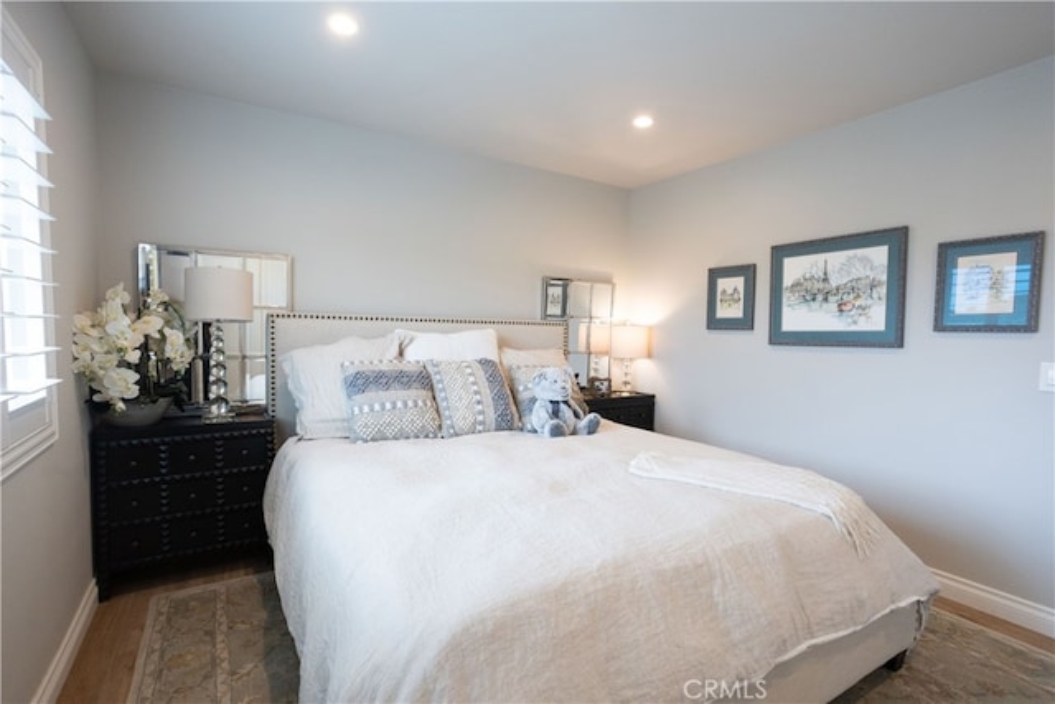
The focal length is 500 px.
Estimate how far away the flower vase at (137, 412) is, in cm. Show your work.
Edge pixels: (102, 416), (169, 408)
Real span: about 31.1 cm
Apparent span = sqrt((169 - 102)^2 + (416 - 408)^2) = 67 px
Distance = focal length * real span / apparent span = 500 * 31.1 / 67 = 232.1 cm
